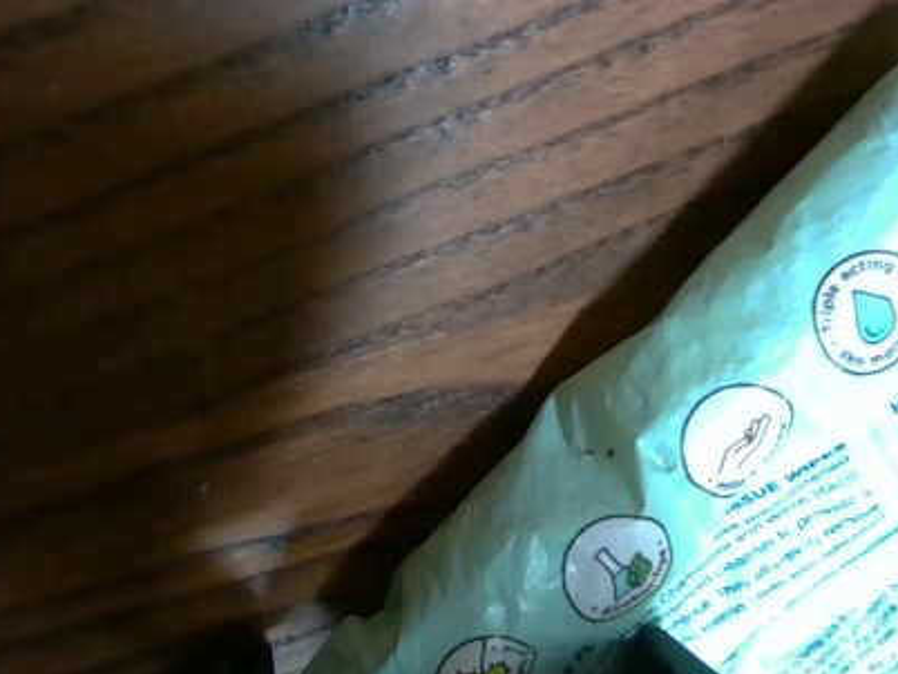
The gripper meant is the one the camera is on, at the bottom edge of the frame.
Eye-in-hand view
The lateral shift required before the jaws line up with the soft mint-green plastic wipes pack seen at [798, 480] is 1.7 inches right.
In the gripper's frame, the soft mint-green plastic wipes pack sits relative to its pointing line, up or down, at 1.0 inches up.
